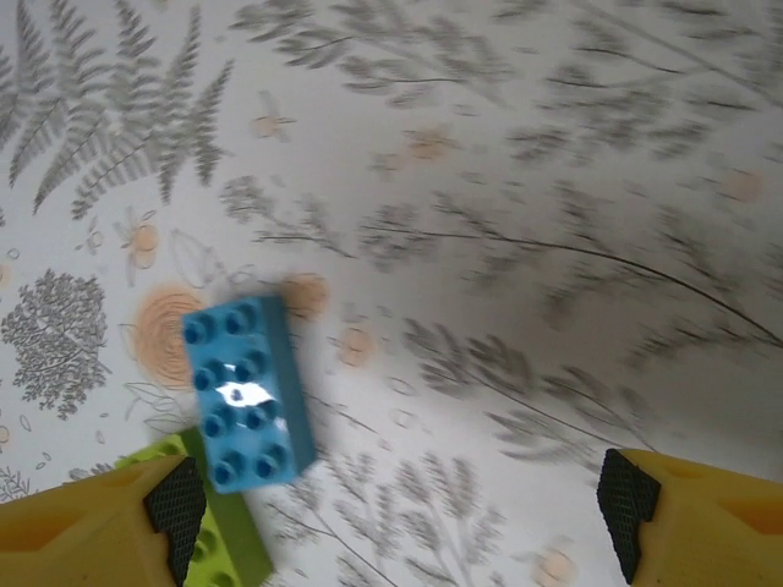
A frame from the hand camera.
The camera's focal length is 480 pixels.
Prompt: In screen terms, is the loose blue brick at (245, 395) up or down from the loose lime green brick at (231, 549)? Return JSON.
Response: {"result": "up"}

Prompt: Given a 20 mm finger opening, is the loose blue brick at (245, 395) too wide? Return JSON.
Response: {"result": true}

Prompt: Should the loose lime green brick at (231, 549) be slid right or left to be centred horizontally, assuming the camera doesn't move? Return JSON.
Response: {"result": "right"}

